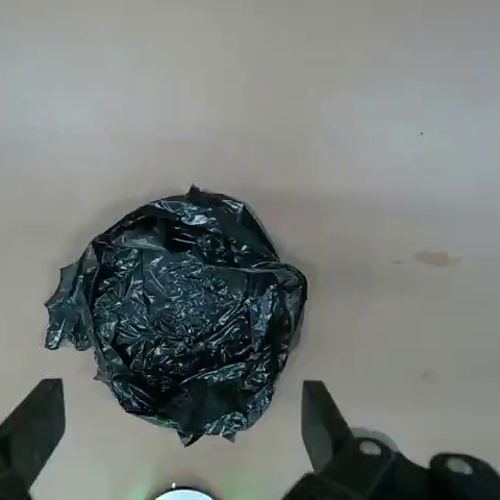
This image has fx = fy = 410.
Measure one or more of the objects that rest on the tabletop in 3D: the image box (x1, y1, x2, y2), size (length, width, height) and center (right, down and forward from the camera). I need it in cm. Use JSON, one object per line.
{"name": "black plastic bag", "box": [46, 186, 307, 446], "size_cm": [34.8, 34.0, 9.4], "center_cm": [-8.9, 10.2, 58.1]}

